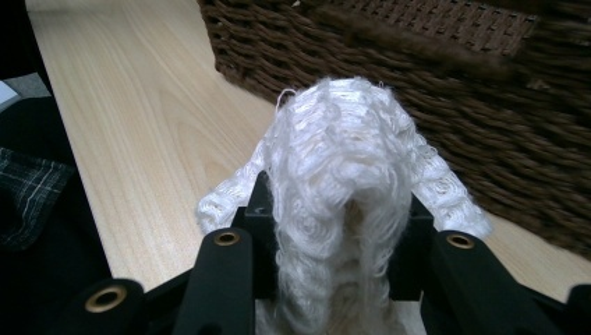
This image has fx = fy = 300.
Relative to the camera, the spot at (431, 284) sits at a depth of 0.07 meters.
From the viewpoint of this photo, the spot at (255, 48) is 0.19 meters away.
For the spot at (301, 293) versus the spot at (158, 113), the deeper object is the spot at (158, 113).
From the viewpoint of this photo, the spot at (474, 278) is 0.06 meters away.
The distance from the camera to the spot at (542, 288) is 0.13 meters.
